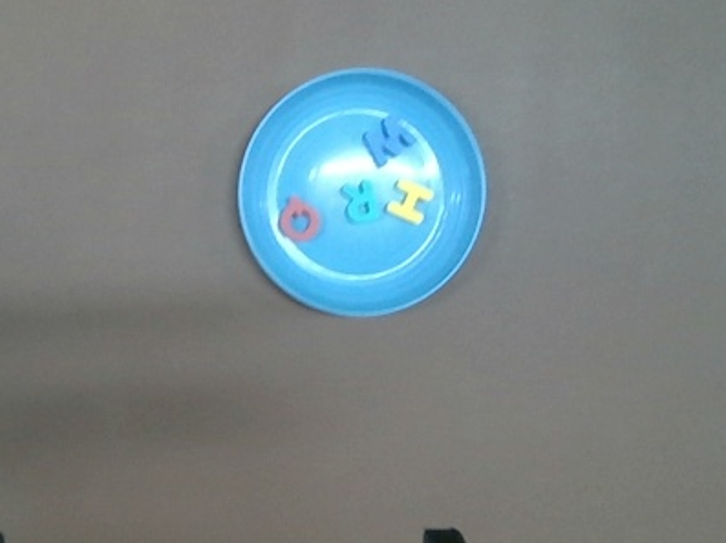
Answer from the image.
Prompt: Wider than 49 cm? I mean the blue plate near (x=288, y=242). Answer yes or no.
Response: no

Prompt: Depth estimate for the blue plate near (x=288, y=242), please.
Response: 58.3 cm.

